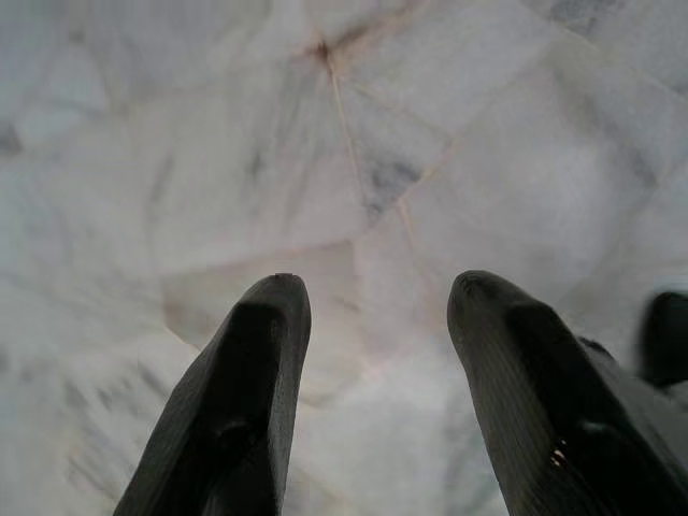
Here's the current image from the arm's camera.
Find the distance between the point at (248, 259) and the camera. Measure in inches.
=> 28.7 inches.
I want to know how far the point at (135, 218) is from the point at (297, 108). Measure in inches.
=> 14.3 inches.
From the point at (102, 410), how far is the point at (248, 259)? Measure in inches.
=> 16.2 inches.
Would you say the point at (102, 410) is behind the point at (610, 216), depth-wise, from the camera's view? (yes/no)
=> Yes.
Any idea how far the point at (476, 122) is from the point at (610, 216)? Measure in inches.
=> 9.3 inches.
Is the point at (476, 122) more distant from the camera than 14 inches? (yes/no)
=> Yes.
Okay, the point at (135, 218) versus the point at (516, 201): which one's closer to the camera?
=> The point at (516, 201).
